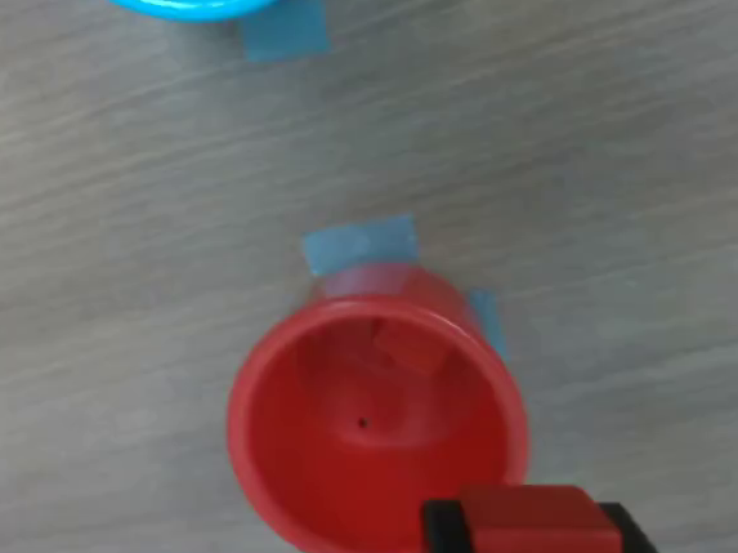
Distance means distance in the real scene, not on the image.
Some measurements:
The distance of the spot at pixel <132, 319> from the spot at pixel <329, 481> is about ten centimetres.
The spot at pixel <209, 148> appears at a camera distance of thirty centimetres.
A string stretched from the spot at pixel <209, 148> to the spot at pixel <652, 204> would measure seventeen centimetres.
